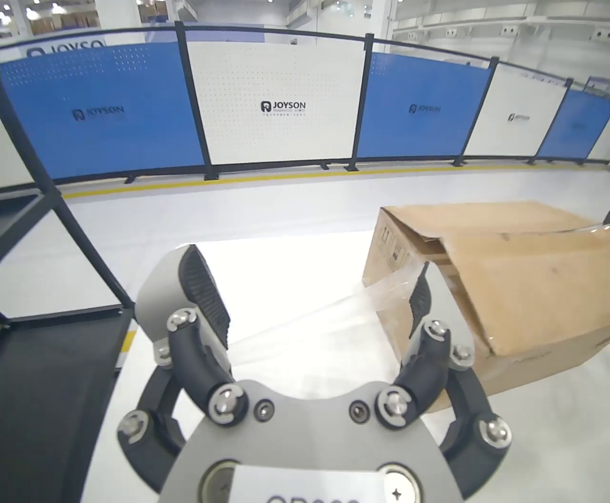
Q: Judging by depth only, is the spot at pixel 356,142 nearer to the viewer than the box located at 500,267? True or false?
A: False
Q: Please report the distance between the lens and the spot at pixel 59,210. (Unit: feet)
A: 1.3
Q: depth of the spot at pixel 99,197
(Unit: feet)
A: 6.2
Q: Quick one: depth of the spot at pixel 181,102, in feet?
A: 5.8
